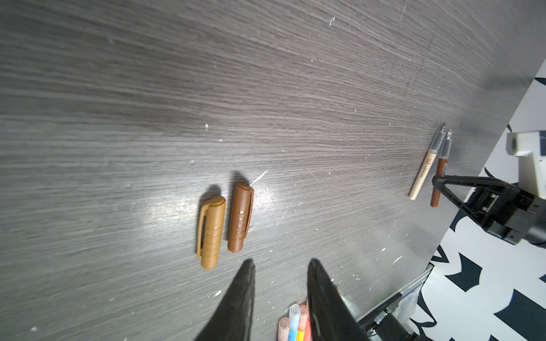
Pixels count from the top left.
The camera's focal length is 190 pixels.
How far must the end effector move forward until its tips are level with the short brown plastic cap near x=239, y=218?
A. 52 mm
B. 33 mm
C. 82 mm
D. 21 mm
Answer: A
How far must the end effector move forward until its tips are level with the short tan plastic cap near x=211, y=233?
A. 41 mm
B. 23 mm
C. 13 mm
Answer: A
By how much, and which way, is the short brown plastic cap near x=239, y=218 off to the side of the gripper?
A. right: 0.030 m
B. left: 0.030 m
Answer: B
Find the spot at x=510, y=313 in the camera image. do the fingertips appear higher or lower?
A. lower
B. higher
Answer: B
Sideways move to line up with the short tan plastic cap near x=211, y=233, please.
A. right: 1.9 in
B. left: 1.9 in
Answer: B
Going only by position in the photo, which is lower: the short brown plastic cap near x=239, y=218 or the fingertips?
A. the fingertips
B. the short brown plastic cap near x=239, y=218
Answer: A
